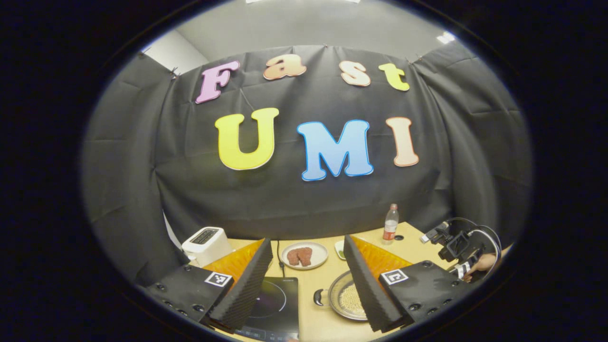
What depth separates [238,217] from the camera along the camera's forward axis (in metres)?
0.771

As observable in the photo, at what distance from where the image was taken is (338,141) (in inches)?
30.05

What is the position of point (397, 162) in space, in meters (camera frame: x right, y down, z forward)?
(0.542, -0.066, 0.758)

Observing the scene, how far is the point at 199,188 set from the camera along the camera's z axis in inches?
29.06

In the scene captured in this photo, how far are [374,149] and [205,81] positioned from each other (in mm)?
1267

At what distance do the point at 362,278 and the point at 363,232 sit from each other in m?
0.832

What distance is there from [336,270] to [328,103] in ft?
3.079

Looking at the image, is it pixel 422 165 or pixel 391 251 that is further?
pixel 422 165

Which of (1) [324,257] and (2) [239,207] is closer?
(1) [324,257]

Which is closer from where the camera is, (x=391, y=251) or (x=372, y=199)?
(x=391, y=251)

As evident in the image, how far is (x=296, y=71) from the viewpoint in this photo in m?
0.775

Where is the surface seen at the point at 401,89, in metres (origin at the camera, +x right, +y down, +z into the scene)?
(0.714, -0.690, 0.771)

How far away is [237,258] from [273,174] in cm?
66.4

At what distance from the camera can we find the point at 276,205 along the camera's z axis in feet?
2.518

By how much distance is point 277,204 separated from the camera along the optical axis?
2.516 feet

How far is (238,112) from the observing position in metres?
0.749

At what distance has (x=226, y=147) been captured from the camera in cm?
73.2

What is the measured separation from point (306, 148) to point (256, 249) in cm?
67.0

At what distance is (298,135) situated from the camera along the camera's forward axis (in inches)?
29.53

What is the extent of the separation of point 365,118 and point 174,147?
120.4 centimetres

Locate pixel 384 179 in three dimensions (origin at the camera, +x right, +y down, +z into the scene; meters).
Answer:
(0.446, 0.044, 0.759)
